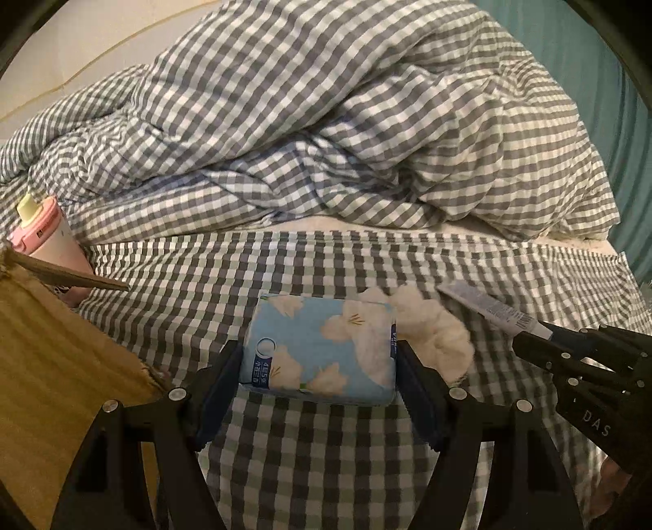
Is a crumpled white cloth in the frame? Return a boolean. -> true
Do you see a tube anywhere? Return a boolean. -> true
